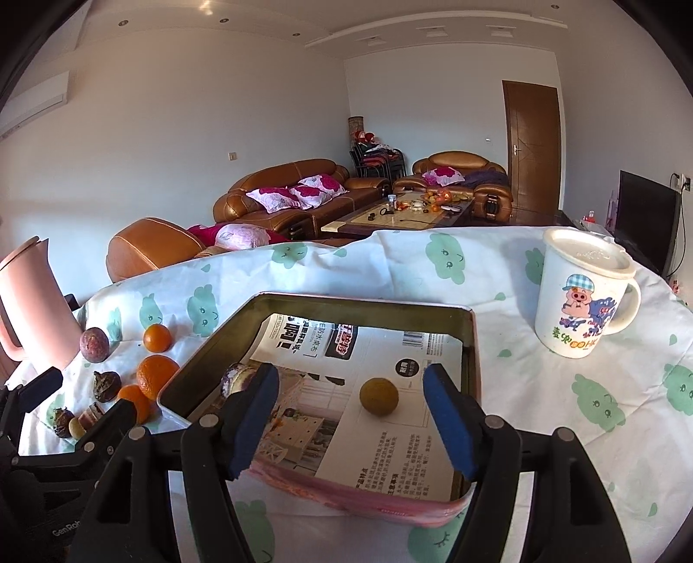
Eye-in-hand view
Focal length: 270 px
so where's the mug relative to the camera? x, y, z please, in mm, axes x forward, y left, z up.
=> (152, -181, -1)
